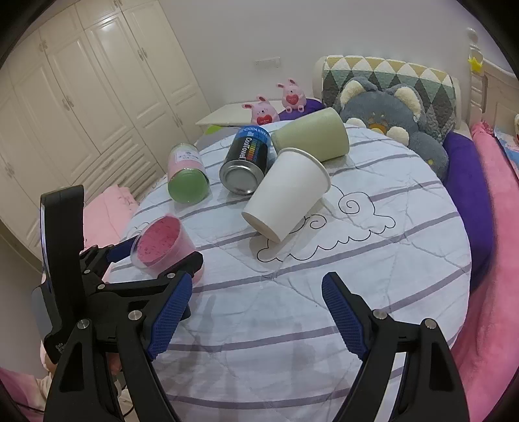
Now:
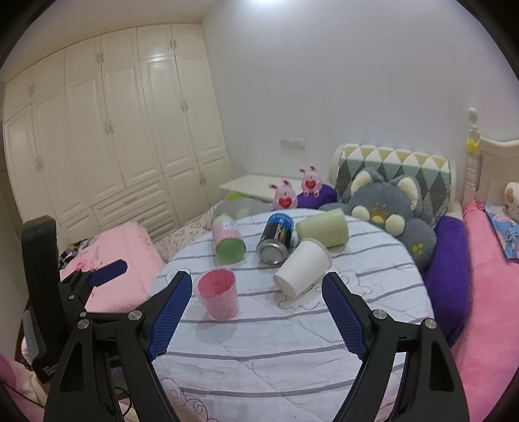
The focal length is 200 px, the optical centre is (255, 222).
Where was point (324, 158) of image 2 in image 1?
[305, 74]
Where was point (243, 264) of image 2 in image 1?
[207, 202]
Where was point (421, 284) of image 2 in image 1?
[456, 213]
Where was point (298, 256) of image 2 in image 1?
[276, 177]
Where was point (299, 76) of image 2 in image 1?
out of view
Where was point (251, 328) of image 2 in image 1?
[220, 298]
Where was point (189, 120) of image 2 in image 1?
[151, 66]
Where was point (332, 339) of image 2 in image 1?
hidden
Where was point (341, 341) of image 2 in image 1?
hidden
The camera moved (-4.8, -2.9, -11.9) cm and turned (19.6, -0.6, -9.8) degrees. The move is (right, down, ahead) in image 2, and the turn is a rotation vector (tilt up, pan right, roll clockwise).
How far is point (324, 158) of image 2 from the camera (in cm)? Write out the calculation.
In image 1: (305, 74)
Lens distortion: too large to triangulate
Depth by eye: about 135.7 cm
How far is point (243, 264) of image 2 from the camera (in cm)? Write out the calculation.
In image 1: (207, 202)
Lens distortion: small
Corrected for the turn = (207, 202) rotated by (-19.6, 0.6, 9.8) degrees = (207, 263)
Parallax in x = 207 - 243 = -36 px
Pixels from centre = 207 - 255 = -48 px
Depth = (focal length * move right - pixels from centre * move ahead) / parallax = (200 * (-4.8) - (-48) * (-11.9)) / (-36) = (-960 - 571.2) / (-36) = -1531.2 / (-36) = 42.5 cm
